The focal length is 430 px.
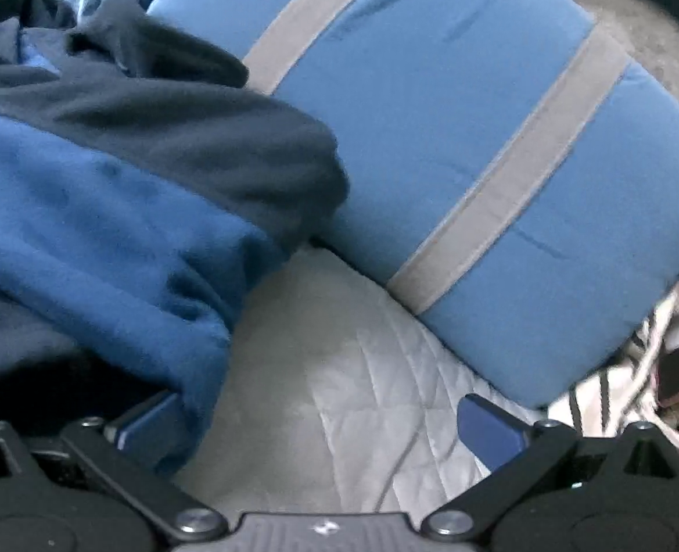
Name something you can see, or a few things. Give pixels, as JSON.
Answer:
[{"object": "fleece", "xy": [53, 225]}]

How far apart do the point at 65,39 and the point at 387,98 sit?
29.4 centimetres

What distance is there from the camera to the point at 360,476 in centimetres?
23.7

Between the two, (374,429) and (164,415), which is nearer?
(164,415)

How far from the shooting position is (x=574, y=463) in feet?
0.247

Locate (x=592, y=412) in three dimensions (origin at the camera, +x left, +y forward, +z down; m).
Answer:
(-0.232, 0.330, 0.121)

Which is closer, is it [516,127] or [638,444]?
[638,444]

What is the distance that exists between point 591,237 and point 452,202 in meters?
0.123

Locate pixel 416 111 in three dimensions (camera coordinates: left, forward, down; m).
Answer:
(-0.061, 0.317, -0.129)

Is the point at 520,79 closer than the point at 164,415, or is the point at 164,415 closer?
the point at 164,415

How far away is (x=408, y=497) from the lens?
24.6cm

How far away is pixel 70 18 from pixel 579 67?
503mm

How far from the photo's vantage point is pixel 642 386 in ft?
0.948

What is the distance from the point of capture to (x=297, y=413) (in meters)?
0.242

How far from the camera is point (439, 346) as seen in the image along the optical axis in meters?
0.366

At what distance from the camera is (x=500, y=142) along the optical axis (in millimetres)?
310

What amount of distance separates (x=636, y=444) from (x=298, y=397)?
0.669 feet

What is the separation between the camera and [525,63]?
0.293 m
